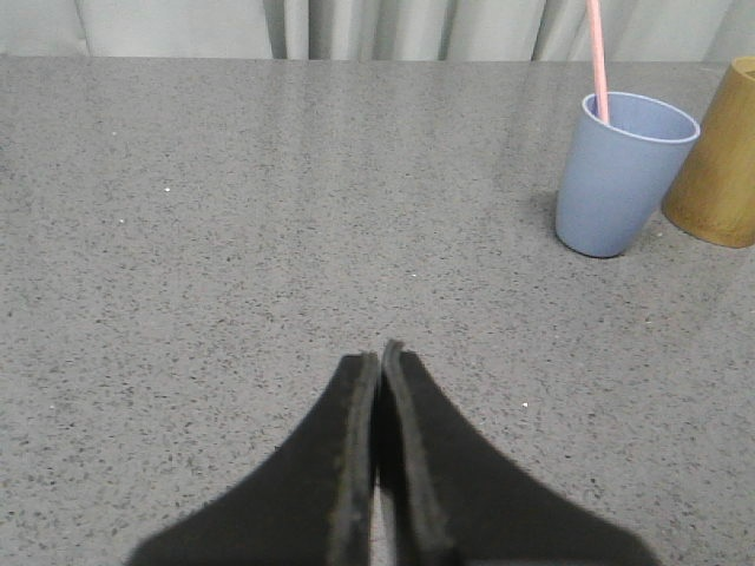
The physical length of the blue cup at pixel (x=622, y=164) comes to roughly 12 cm.
